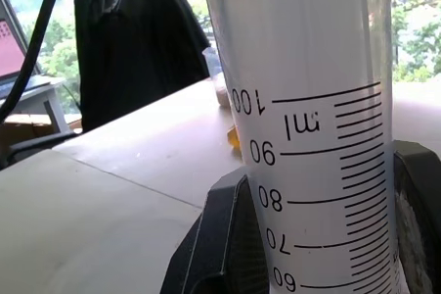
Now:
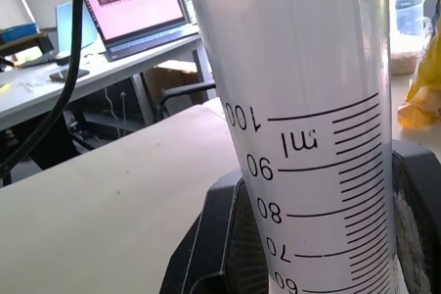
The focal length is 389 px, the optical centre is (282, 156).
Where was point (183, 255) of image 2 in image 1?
on the gripper
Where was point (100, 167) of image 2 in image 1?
out of view
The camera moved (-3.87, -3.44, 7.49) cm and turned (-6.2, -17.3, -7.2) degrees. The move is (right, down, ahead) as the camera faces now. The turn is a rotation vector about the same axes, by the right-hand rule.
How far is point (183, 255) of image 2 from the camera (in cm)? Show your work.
Match in image 1: it moves with the camera, so can't triangulate
Depth ≈ 6.5 cm
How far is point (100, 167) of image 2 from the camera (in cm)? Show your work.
Match in image 1: out of view, so can't triangulate
Depth ≈ 42.9 cm
